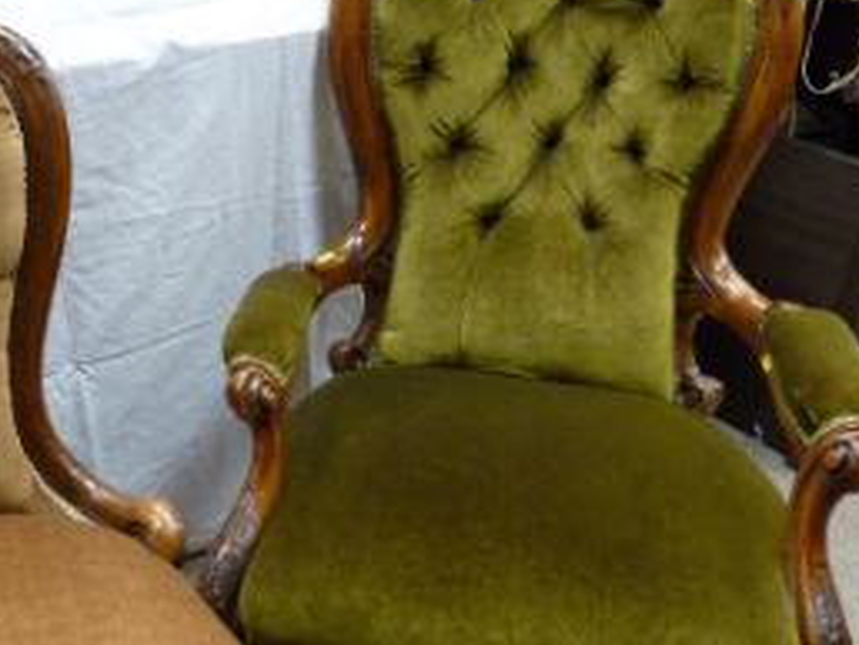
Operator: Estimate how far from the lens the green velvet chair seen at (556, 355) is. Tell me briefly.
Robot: Maybe 6.6ft.
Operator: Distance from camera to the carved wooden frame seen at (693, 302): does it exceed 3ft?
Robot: Yes
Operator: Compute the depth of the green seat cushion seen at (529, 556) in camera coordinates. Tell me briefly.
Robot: Approximately 5.7ft.
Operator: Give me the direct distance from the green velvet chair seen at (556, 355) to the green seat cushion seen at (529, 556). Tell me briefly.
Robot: Around 1.2ft, point to point.
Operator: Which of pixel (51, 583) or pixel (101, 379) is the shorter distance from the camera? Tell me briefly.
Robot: That would be pixel (51, 583).
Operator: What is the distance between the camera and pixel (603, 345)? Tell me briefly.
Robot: Roughly 6.6ft from the viewpoint.
